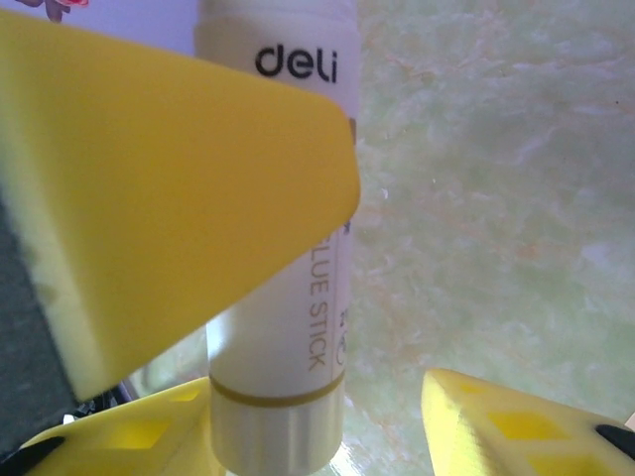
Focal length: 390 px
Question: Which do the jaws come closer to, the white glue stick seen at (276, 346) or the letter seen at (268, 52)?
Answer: the white glue stick

